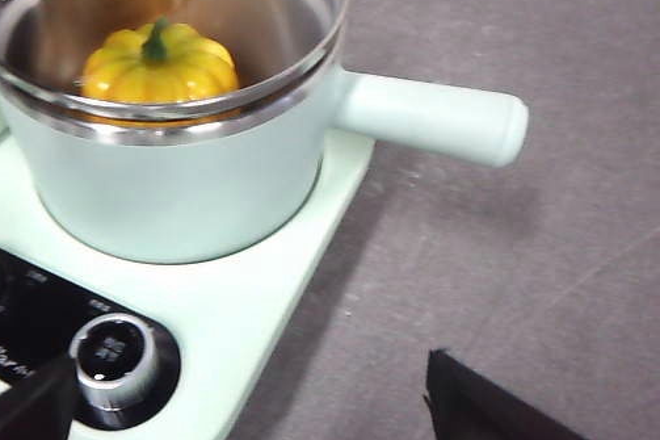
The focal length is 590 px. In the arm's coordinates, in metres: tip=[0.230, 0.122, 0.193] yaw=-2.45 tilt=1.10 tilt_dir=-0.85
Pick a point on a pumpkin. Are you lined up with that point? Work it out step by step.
Pumpkin: pixel (159, 66)
Where the gripper would land if it went straight down: below the picture
Offset right in the picture: about -0.048 m
Offset up in the picture: about 0.192 m
Picture right, in the arm's axes = (cos(yaw), sin(yaw)) = (cos(-2.45), sin(-2.45)) = (-0.770, -0.638)
Picture up, in the arm's axes = (-sin(yaw), cos(yaw)) = (0.638, -0.770)
Move = offset right * picture right + offset up * picture up = -0.048 * (-0.770, -0.638) + 0.192 * (0.638, -0.770) = (0.159, -0.117) m
Goal = tip + move = (0.230, 0.122) + (0.159, -0.117) = (0.389, 0.005) m
Length of the move = sqrt(0.159^2 + (-0.117)^2) = 0.197 m
Lined up (within 0.02 m)? 0.197 >= 0.02, so no
